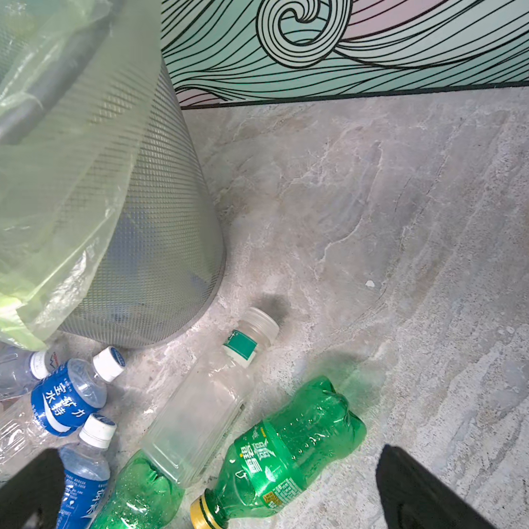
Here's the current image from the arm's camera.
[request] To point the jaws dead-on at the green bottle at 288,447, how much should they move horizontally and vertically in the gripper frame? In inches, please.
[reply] right 2.3 inches, then down 5.5 inches
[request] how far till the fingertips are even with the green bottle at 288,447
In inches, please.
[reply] 4.5 inches
